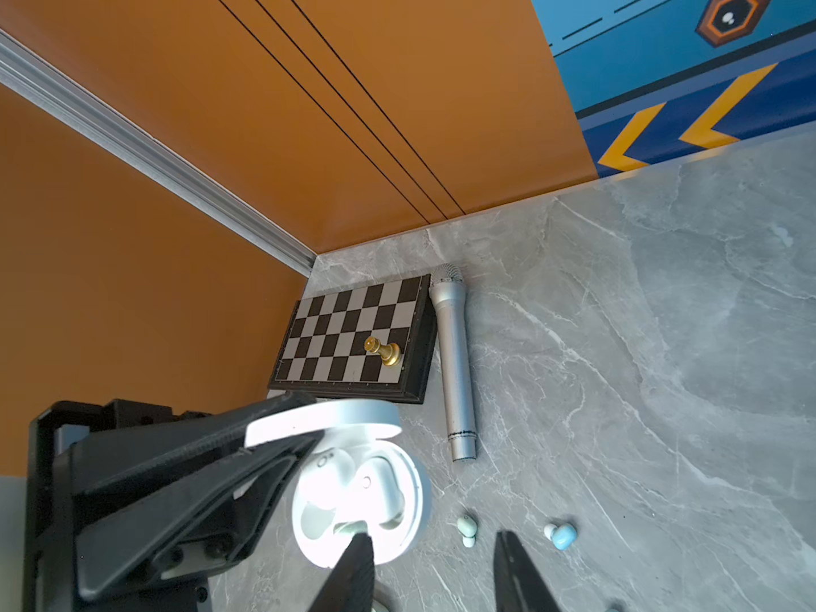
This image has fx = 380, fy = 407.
> The white charging case at column 359, row 423 doesn't move. Which direction in the frame, up or down, does the silver metal cylinder have to travel to reach it?
down
> Based on the image, should the gripper go left or right to retreat from the white charging case at column 359, row 423?
right
> Should the gripper move to the right or to the left in order to pull away from the silver metal cylinder?
left
